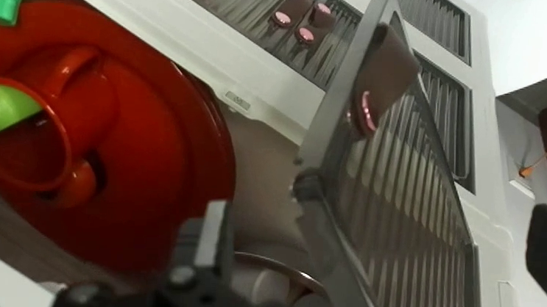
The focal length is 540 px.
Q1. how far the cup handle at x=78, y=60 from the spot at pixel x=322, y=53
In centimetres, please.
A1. About 19.4 cm.

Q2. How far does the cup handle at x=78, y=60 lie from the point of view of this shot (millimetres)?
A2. About 401 mm.

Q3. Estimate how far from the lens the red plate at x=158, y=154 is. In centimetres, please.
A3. About 44.7 cm.

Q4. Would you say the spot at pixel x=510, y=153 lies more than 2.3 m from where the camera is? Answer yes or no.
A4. No.

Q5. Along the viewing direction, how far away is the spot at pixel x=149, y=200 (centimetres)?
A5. About 47.1 cm.

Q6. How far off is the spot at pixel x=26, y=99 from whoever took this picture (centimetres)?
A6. About 38.7 cm.

